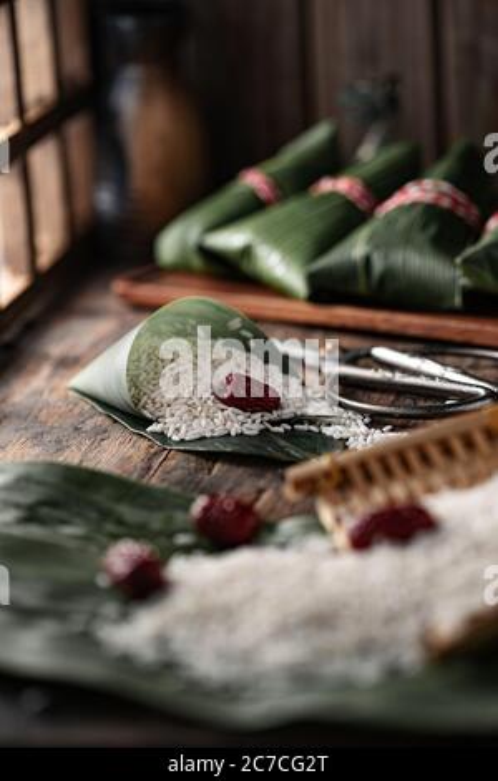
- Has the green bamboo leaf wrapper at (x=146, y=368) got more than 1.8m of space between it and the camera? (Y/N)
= N
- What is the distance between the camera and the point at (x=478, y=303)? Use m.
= 1.21
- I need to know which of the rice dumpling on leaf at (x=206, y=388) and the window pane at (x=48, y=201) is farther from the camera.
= window pane
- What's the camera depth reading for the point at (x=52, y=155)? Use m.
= 1.35
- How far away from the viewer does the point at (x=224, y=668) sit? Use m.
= 0.85
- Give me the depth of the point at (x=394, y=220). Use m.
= 1.23
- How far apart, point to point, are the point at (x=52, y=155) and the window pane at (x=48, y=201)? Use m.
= 0.03
